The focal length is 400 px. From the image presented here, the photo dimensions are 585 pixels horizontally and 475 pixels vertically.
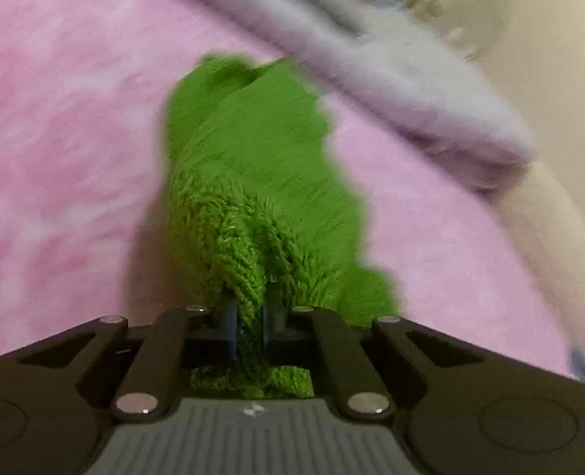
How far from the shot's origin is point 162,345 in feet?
0.28

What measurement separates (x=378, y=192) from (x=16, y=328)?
1.756ft

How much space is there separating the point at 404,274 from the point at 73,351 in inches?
17.53

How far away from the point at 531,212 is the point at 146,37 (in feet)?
4.04

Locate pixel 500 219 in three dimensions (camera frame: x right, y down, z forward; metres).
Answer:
(0.707, -0.049, 1.212)

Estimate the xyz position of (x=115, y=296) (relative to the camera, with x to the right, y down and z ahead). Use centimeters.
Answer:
(-8.9, 3.1, 18.6)

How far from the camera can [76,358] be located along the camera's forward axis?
7.2 cm

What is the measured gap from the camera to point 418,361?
78 mm

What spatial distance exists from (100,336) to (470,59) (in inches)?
74.21

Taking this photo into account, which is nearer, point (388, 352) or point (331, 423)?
point (331, 423)

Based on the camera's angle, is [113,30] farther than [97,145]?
Yes

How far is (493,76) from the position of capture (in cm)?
146.3

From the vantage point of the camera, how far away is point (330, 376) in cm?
7.5

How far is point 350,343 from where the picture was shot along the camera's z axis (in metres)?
0.09

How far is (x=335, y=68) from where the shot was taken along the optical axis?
0.73m

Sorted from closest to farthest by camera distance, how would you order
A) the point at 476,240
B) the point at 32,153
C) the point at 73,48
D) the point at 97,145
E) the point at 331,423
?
the point at 331,423
the point at 32,153
the point at 97,145
the point at 73,48
the point at 476,240

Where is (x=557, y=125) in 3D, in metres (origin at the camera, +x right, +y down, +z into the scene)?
(1.046, -0.412, 1.251)

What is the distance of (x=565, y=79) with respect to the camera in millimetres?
1228

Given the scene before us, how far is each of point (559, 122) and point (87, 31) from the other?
5.182 feet

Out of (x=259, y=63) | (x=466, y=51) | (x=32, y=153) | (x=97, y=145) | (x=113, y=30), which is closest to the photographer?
(x=32, y=153)

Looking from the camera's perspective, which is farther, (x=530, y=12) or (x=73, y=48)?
(x=530, y=12)

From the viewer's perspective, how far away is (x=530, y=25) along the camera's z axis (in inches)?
52.56

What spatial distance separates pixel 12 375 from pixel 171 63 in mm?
408
